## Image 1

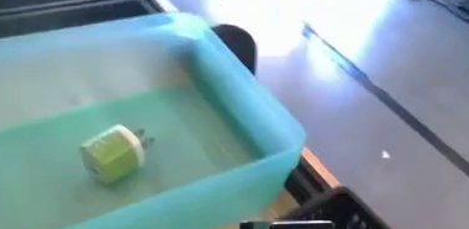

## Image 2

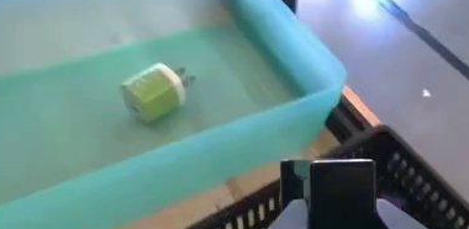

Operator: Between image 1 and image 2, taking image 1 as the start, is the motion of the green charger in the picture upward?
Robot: Yes.
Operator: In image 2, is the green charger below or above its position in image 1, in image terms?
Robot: Above.
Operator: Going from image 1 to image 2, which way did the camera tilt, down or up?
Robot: Down.
